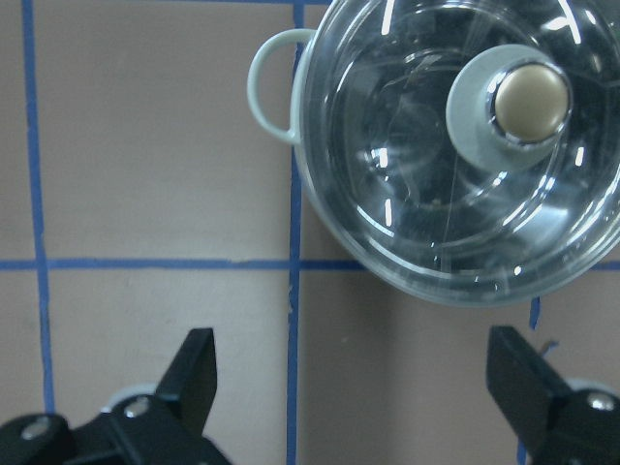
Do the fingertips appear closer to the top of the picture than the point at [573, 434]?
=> yes
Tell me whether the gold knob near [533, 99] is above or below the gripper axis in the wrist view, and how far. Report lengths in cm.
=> up: 8.9
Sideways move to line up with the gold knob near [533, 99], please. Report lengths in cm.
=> right: 9.4
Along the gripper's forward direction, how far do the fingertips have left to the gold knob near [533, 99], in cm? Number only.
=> 8.9
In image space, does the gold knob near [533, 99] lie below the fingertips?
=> no
